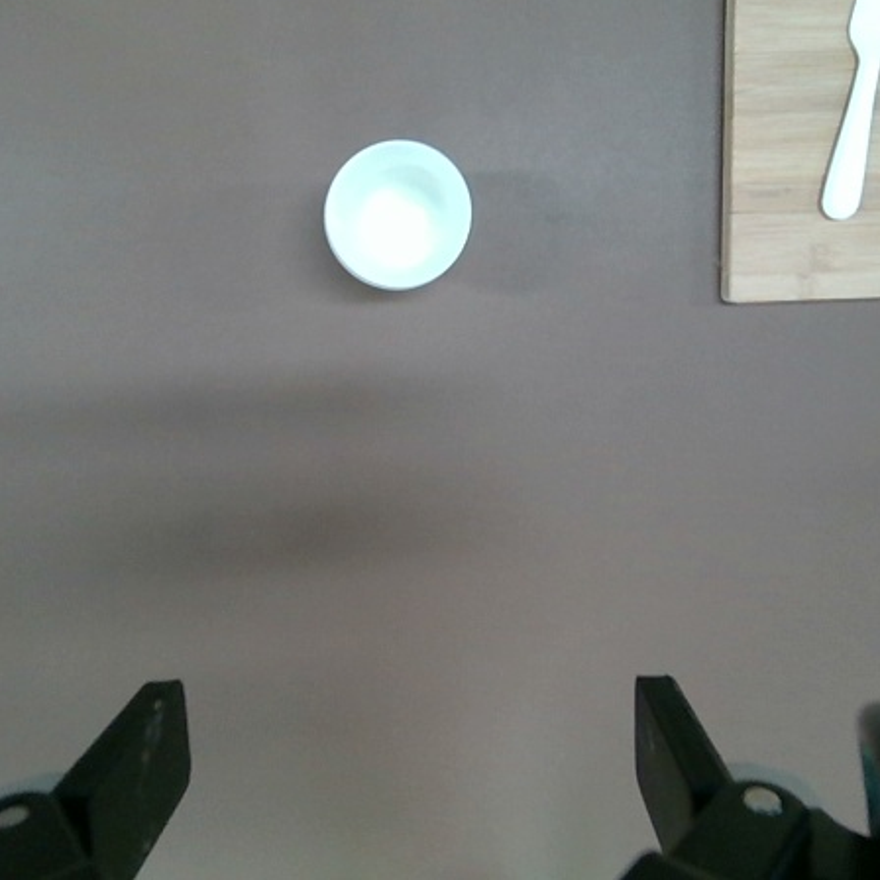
Query: What advance is still needed to bring the fingertips level with the wooden cutting board at pixel (790, 171)?
Result: ~319 mm
Query: Estimate the left/right move needed to align the gripper with the wooden cutting board at pixel (790, 171).
Result: 216 mm to the right
